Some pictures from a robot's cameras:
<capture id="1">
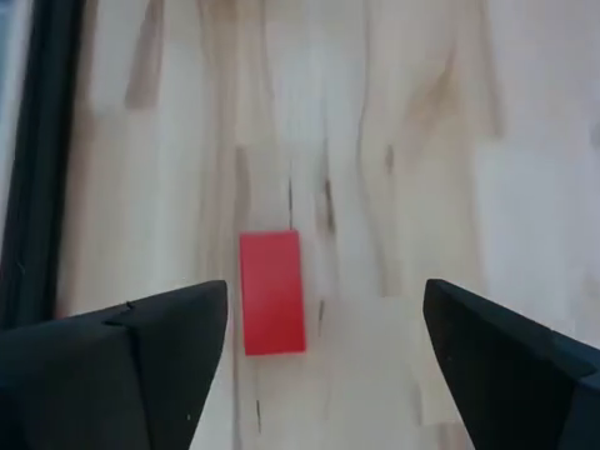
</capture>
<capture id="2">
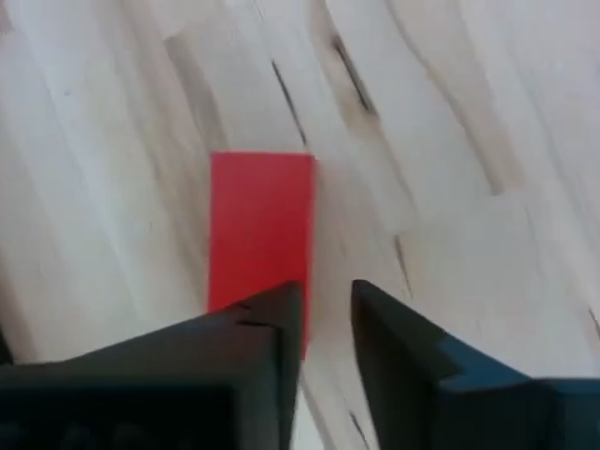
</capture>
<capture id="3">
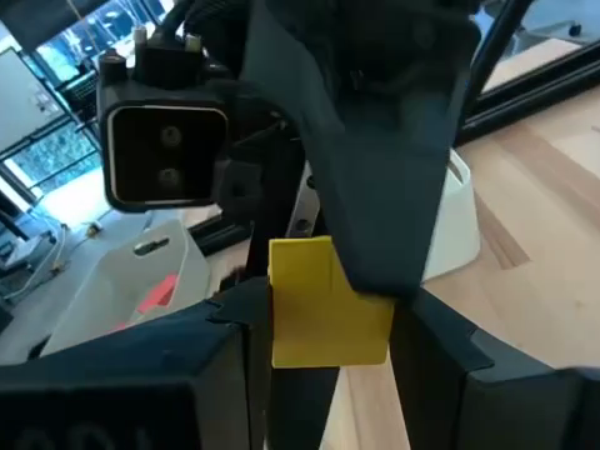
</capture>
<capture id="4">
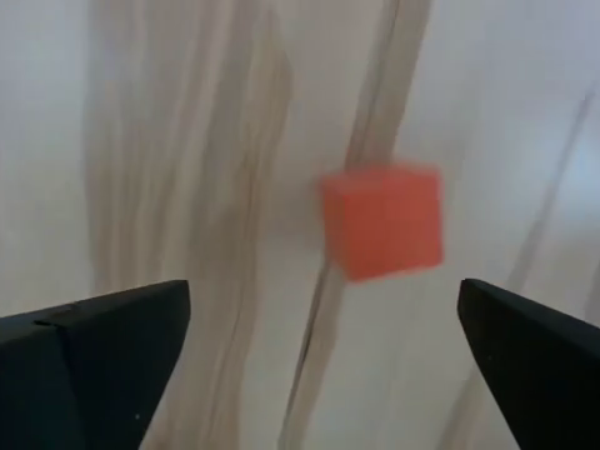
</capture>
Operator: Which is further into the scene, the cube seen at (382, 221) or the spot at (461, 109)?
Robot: The spot at (461, 109).
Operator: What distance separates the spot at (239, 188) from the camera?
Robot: 16.1cm.
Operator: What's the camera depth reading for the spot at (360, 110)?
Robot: 16.6cm.
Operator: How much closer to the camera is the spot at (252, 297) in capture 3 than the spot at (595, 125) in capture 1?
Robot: 13.6cm.
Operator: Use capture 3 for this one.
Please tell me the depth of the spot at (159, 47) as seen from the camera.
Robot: 14.4cm.
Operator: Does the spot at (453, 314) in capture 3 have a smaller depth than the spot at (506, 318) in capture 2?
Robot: Yes.
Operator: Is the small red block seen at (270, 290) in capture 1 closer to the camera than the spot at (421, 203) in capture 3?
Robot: No.
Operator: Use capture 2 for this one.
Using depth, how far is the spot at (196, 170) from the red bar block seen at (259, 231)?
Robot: 4.3cm.
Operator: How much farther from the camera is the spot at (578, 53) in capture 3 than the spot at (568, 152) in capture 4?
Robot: 31.4cm.
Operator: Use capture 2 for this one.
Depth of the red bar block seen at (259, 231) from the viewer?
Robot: 10.3cm.
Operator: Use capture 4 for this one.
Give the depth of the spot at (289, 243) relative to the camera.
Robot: 17.1cm.
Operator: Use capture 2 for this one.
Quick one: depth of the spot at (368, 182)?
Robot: 12.8cm.
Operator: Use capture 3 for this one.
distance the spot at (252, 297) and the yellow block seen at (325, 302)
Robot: 2.0cm.
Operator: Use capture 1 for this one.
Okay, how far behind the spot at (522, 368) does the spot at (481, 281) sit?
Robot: 14.1cm.
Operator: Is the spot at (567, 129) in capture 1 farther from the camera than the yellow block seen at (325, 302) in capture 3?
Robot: Yes.
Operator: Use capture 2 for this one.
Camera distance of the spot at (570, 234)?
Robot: 12.4cm.
